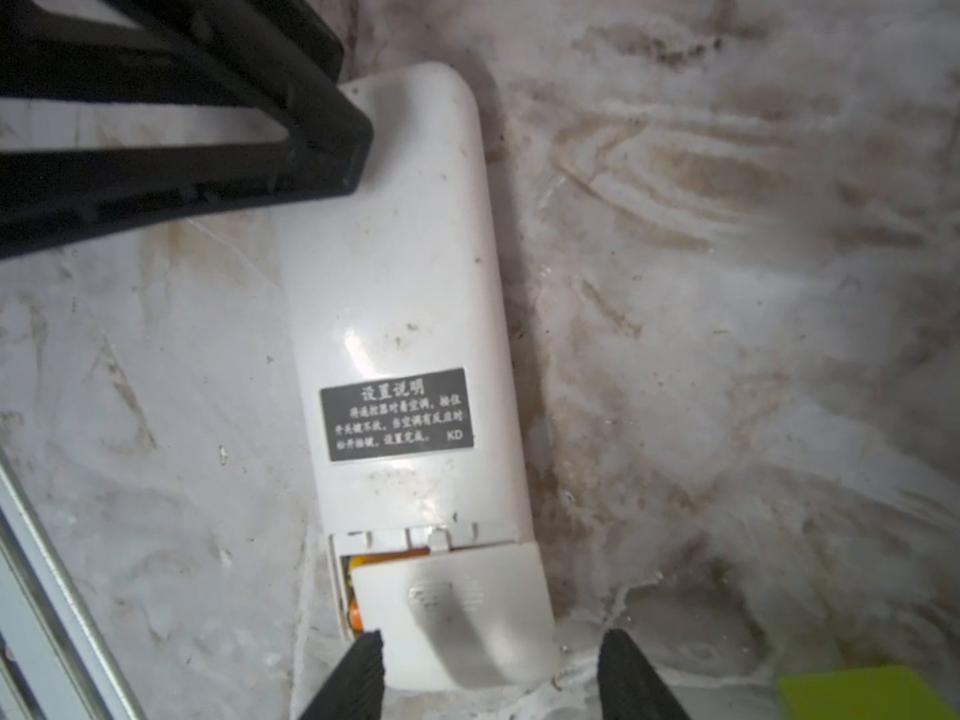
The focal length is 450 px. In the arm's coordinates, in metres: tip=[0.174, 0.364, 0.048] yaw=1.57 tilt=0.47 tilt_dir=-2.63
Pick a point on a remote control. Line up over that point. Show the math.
Remote control: pixel (402, 277)
Spot straight below the gripper: (499, 623)
Offset right in the picture ≈ -0.022 m
Offset up in the picture ≈ 0.075 m
Picture right, in the arm's axes = (cos(yaw), sin(yaw)) = (cos(1.57), sin(1.57)) = (0.001, 1.000)
Picture up, in the arm's axes = (-sin(yaw), cos(yaw)) = (-1.000, 0.001)
Move = offset right × picture right + offset up × picture up = -0.022 × (0.001, 1.000) + 0.075 × (-1.000, 0.001) = (-0.075, -0.022) m
Goal = tip + move = (0.174, 0.364) + (-0.075, -0.022) = (0.099, 0.342) m
Length of the move = √((-0.075)² + (-0.022)²) = 0.078 m
Already lined up (within 0.02 m)? 0.078 ≥ 0.02, so no
